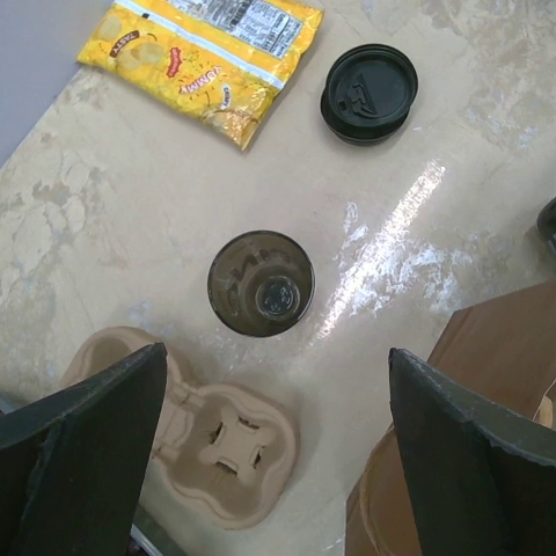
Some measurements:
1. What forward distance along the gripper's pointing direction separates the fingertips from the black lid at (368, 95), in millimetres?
Approx. 370 millimetres.
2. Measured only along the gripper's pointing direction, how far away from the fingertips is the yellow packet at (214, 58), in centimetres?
Approx. 43 centimetres.
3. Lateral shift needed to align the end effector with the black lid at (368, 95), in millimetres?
Right by 81 millimetres.
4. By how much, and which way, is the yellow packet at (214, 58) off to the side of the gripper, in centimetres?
Left by 8 centimetres.
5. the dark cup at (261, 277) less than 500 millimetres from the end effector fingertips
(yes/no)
Yes.
